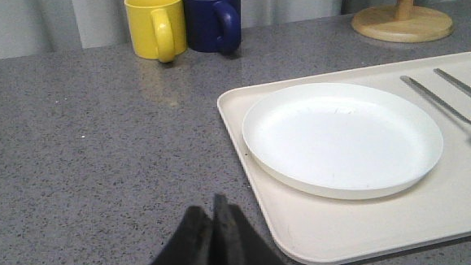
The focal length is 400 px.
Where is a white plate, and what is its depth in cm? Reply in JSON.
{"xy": [337, 141], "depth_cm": 40.8}
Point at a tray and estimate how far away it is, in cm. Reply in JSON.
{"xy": [321, 232], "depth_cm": 31.4}
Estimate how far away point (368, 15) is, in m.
0.676
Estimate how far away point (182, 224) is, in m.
0.105
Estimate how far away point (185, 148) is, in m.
0.420
